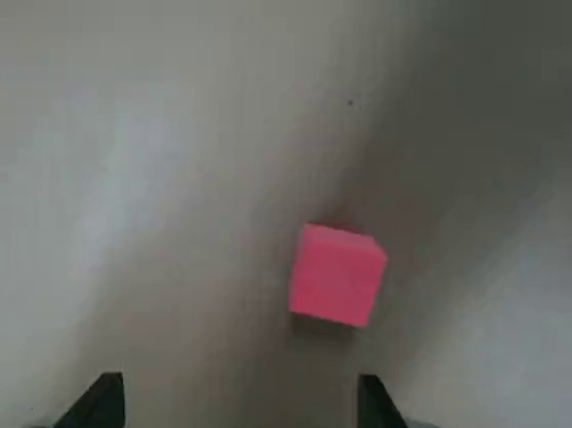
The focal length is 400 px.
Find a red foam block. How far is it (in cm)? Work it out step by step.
Pixel: (338, 265)
Edges: (294, 266), (379, 285)
Apparent size = sqrt((379 - 294)**2 + (285 - 266)**2) = 87 px
True size ~ 6.4 cm
Distance from the camera = focal length * true size / apparent size = 400 * 6.4 / 87 = 29.4 cm
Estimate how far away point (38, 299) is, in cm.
37.1
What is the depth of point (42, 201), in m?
0.343
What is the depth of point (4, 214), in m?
0.349
